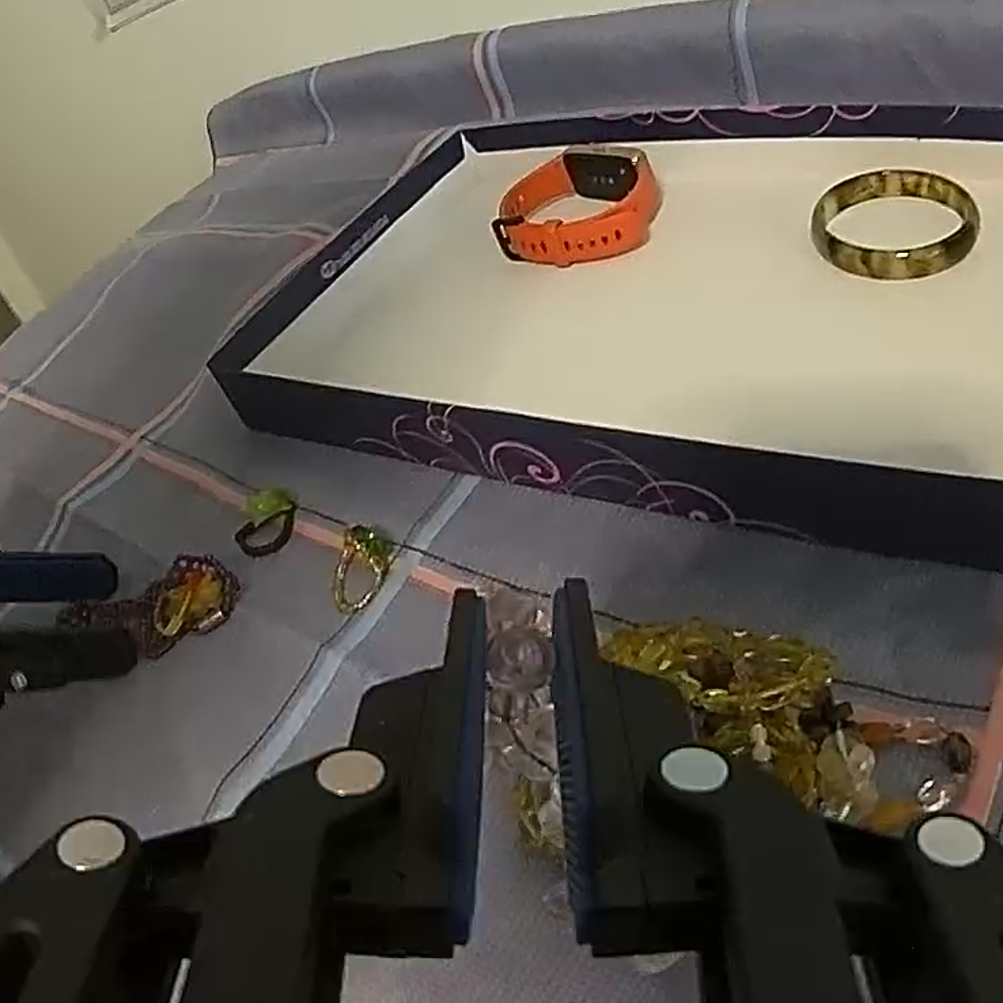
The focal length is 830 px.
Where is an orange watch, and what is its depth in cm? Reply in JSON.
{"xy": [616, 177], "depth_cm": 33.9}
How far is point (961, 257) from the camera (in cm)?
24.6
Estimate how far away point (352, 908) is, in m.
0.066
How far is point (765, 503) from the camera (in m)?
0.191
